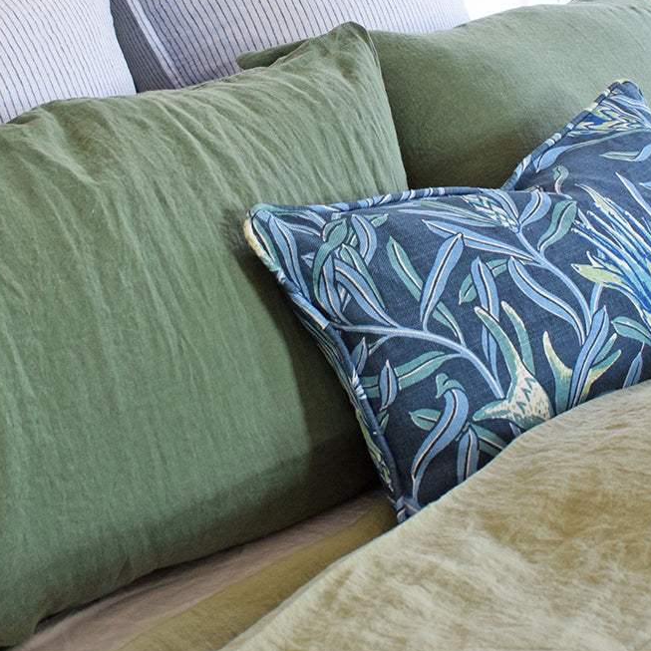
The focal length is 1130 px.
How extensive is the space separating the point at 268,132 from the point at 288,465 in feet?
0.97

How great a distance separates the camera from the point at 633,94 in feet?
3.92

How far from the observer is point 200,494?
84 centimetres

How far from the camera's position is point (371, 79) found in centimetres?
111

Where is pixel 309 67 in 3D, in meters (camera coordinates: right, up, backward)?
(-0.02, 0.25, -1.10)

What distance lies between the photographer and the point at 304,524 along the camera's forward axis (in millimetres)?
948

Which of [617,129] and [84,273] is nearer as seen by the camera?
[84,273]

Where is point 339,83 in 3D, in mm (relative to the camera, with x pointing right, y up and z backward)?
(13, 230, -1072)

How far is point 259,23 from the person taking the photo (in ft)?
4.46

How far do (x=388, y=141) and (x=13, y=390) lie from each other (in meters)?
0.47

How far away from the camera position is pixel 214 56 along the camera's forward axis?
136cm

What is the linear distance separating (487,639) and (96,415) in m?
0.33

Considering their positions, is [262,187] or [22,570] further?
[262,187]

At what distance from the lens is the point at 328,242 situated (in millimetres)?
903

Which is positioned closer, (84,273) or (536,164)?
(84,273)

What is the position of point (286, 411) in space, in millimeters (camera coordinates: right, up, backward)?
(-30, -67, -886)

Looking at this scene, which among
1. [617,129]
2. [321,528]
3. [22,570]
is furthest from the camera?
[617,129]

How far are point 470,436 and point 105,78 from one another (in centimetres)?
59

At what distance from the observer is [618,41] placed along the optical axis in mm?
1354

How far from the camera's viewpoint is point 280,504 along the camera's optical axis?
0.89m

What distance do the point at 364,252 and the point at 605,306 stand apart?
0.68 ft

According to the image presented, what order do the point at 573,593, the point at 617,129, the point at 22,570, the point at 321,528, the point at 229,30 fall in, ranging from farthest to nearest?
1. the point at 229,30
2. the point at 617,129
3. the point at 321,528
4. the point at 22,570
5. the point at 573,593

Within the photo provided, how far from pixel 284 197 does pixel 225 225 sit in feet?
0.24
